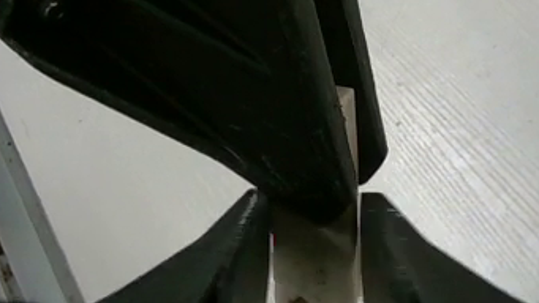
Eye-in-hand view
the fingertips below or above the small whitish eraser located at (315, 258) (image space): Above.
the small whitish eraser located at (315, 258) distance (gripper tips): 1.3 cm.
